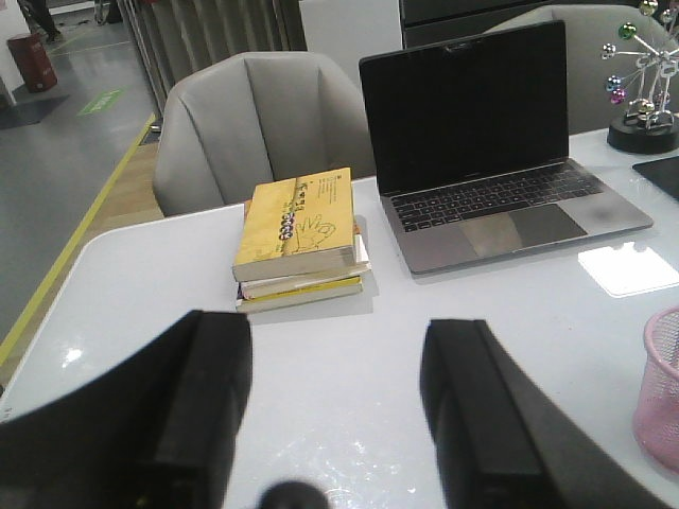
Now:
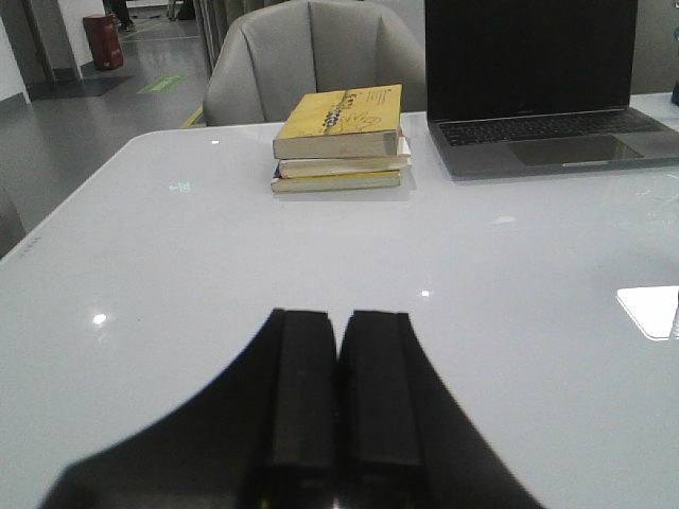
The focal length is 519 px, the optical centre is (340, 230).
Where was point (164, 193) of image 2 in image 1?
[129, 326]
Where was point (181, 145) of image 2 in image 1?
[138, 249]
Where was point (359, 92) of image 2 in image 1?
[309, 181]
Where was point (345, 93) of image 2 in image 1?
[296, 183]
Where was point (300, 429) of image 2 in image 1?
on the gripper
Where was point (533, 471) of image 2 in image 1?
out of view
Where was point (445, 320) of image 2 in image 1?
[424, 486]
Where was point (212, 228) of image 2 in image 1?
hidden
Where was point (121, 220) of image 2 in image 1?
[90, 370]
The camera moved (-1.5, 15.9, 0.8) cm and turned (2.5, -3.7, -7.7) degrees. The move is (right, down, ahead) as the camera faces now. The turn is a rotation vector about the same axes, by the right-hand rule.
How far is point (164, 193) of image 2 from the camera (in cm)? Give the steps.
Same point in image 1: (129, 326)
Lens distortion: small
Without the rotation = (129, 326) rotated by (-2.5, 3.7, 7.7) degrees = (153, 320)
Shift in y = 320 - 193 = 127 px
Pixels from centre = 320 - 230 = 90 px
Depth = (focal length * move down - pixels from centre * move ahead) / shift = (519 * 15.9 - 90 * 0.8) / 127 = (8252.1 - 72) / 127 = 8180.1 / 127 = 64.4 cm
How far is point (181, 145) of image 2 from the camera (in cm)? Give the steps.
Same point in image 1: (138, 249)
Lens distortion: small
Without the rotation = (138, 249) rotated by (-2.5, 3.7, 7.7) degrees = (173, 247)
Shift in y = 247 - 145 = 102 px
Pixels from centre = 247 - 230 = 17 px
Depth = (focal length * move down - pixels from centre * move ahead) / shift = (519 * 15.9 - 17 * 0.8) / 102 = (8252.1 - 13.6) / 102 = 8238.5 / 102 = 80.8 cm
